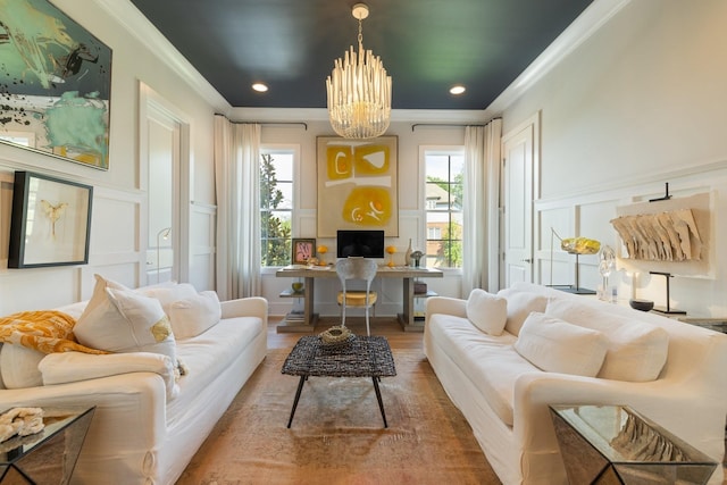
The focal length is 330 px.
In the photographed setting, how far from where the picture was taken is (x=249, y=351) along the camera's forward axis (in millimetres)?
2646

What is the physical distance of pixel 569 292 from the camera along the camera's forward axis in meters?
2.51

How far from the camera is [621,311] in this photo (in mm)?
1863

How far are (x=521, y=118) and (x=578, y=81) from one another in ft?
3.44

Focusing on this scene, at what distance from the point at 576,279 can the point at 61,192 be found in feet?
12.2

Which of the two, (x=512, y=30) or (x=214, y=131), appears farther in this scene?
(x=214, y=131)

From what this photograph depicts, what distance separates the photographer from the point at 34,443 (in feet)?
3.53

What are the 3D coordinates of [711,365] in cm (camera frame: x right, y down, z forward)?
(142, 50, 134)

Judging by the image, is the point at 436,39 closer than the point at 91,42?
No

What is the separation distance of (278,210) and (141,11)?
2.66 meters

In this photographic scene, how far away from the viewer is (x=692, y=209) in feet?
6.02

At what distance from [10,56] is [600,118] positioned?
150 inches

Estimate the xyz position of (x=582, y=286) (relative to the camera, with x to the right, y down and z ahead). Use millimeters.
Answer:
(1902, 385, 2857)

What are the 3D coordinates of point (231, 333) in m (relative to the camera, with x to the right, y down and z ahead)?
(-0.99, 0.68, 2.46)

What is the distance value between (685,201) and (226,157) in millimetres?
4581

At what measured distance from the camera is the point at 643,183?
2.17 metres

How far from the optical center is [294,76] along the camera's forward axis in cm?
362

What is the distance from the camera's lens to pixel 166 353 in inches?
66.0

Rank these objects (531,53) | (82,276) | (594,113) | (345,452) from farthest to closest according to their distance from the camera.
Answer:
(531,53)
(594,113)
(82,276)
(345,452)

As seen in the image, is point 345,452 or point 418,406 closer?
point 345,452

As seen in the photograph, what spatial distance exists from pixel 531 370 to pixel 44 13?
3427mm

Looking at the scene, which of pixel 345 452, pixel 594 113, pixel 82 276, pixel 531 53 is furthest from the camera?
pixel 531 53

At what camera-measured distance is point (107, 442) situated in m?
1.35
